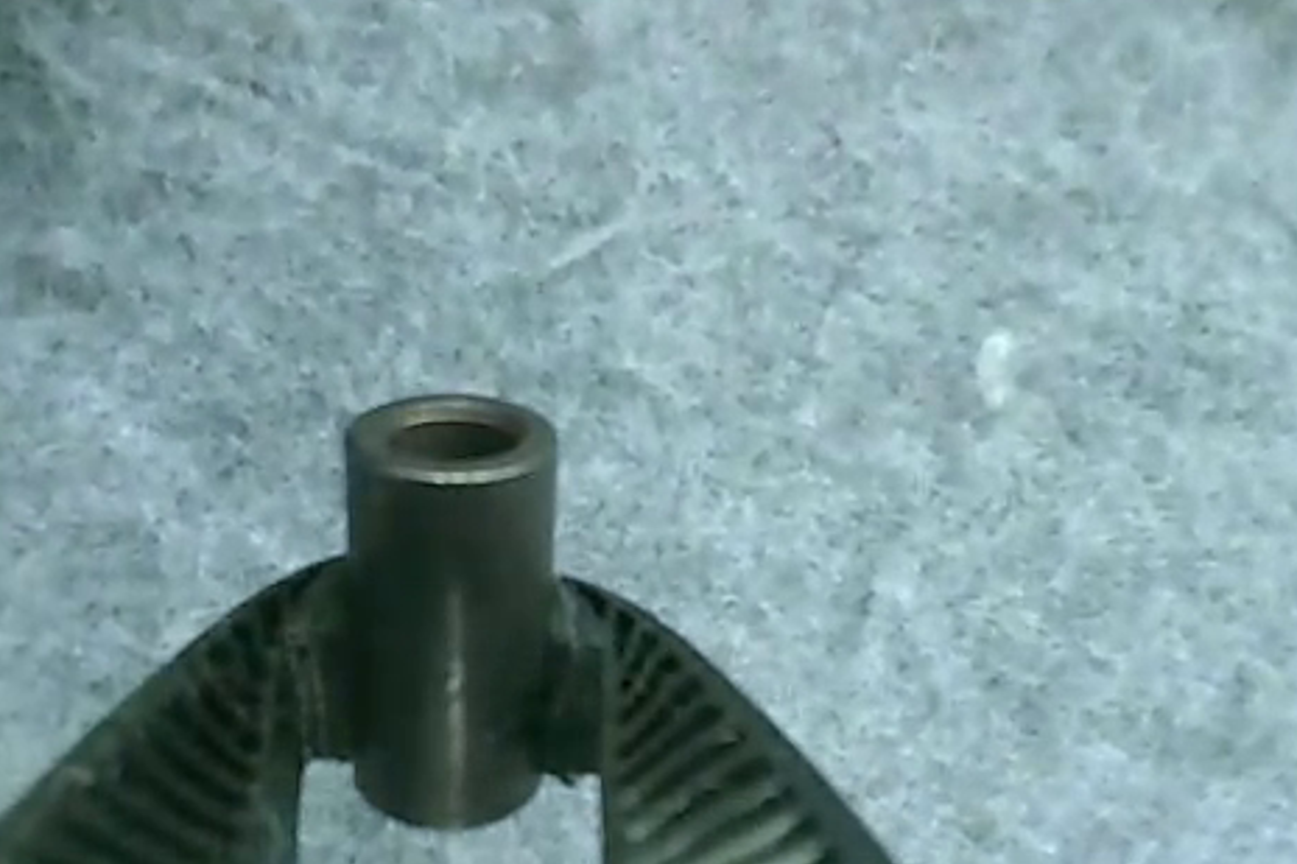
Input: Hey, how wide's the short dark cylindrical metal sleeve at [454, 591]?
A: 1.8 cm
B: 3.6 cm
Output: A
Input: I'm curious how long the short dark cylindrical metal sleeve at [454, 591] is.
A: 5.8 cm
B: 3.8 cm
Output: B
Input: Guess how far the short dark cylindrical metal sleeve at [454, 591] is from the lens.
A: 2.9 cm
B: 5.6 cm
C: 10.5 cm
D: 19.8 cm
Output: C
